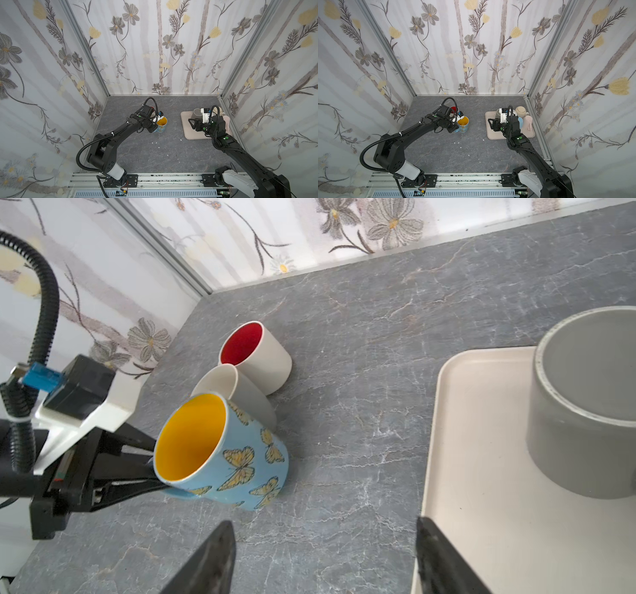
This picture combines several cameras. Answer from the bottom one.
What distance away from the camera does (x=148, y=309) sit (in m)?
0.762

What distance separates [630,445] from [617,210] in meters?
0.339

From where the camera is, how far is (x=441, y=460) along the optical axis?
11.29 inches

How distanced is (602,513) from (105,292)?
911 millimetres

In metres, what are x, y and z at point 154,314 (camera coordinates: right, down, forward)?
(-0.439, -0.209, 0.776)

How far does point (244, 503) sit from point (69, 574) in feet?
1.371

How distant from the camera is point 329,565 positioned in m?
0.300

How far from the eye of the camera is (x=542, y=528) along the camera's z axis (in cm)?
22.8

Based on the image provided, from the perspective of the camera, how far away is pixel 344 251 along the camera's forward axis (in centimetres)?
57.6

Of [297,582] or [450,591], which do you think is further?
[297,582]

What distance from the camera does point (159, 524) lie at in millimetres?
454

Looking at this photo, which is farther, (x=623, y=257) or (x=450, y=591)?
(x=623, y=257)

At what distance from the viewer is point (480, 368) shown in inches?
12.14

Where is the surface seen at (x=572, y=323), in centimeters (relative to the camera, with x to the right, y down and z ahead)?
(15.8, -4.2, 17.4)

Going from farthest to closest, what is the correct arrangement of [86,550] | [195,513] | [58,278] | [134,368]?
[134,368] > [58,278] > [86,550] > [195,513]

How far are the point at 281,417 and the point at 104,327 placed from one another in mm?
557

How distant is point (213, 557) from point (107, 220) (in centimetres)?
86.6

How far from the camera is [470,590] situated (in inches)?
2.74

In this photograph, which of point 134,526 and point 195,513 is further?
point 134,526

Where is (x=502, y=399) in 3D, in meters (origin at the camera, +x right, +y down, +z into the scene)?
(0.182, 0.002, 0.283)

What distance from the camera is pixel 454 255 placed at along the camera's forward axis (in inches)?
16.11

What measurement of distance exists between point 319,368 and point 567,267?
1.059 ft

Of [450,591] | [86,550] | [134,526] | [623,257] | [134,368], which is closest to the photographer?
[450,591]
